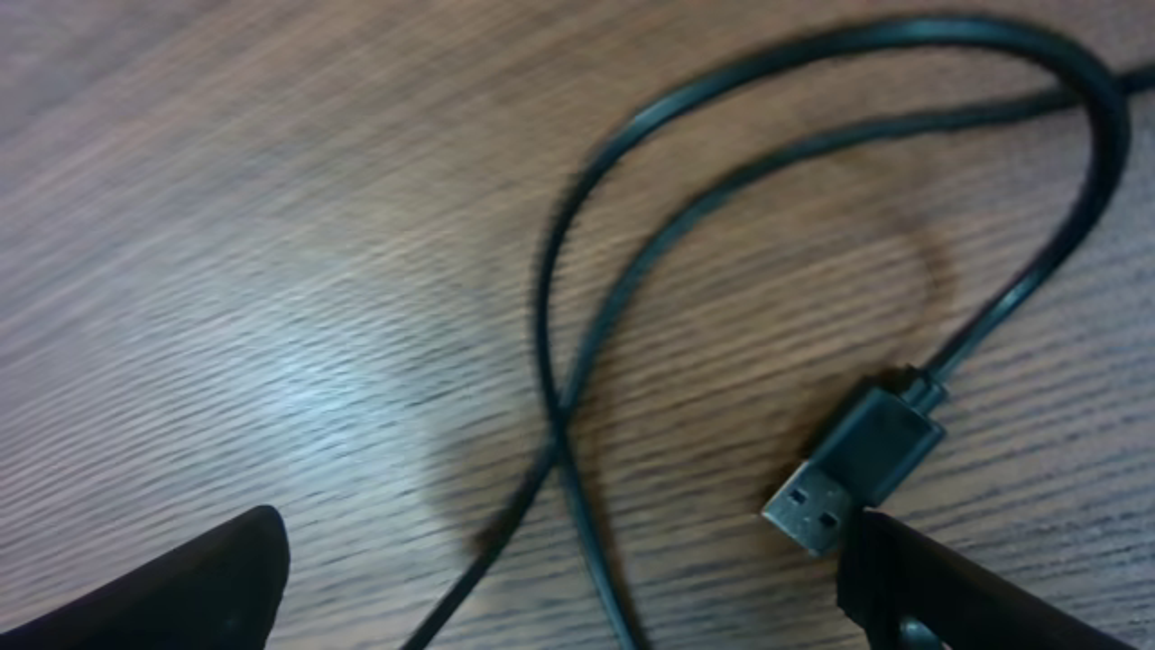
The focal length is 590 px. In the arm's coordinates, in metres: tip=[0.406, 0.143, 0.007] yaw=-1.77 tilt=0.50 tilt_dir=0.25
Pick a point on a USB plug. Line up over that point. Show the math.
USB plug: at (858, 468)
Where the gripper would land: (592, 507)
Gap right in the picture ≈ 0.046 m
Gap up in the picture ≈ 0.010 m
Picture right, in the arm's axes = (cos(yaw), sin(yaw)) = (cos(-1.77), sin(-1.77)) = (-0.198, -0.980)
Picture up, in the arm's axes = (-sin(yaw), cos(yaw)) = (0.980, -0.198)
Move = gap right × picture right + gap up × picture up = 0.046 × (-0.198, -0.980) + 0.010 × (0.980, -0.198) = (0.001, -0.047) m
Goal = tip + move = (0.406, 0.143) + (0.001, -0.047) = (0.407, 0.096) m
Length of the move = √(0.001² + (-0.047)²) = 0.047 m
Lined up before the move (within 0.02 m)? 0.047 ≥ 0.02, so no
